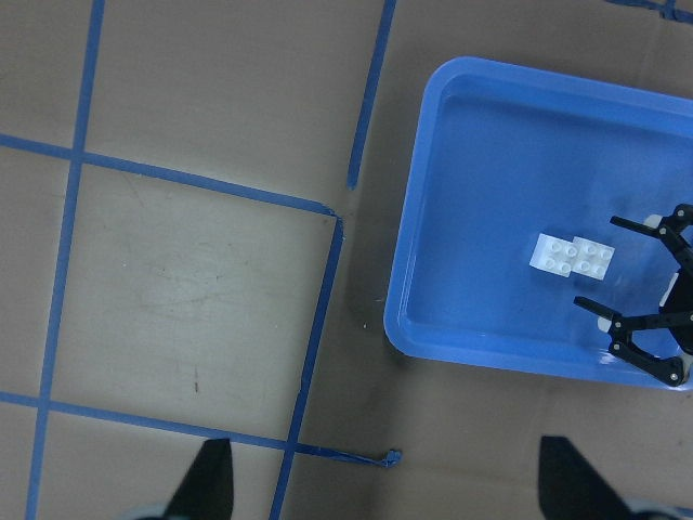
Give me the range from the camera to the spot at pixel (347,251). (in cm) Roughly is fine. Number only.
47
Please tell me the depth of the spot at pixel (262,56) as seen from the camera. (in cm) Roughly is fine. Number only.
44
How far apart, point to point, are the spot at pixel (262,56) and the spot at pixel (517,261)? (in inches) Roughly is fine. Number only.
12
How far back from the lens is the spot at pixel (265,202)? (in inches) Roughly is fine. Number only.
18
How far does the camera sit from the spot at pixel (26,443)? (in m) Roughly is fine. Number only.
0.48
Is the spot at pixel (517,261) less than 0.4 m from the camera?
No.
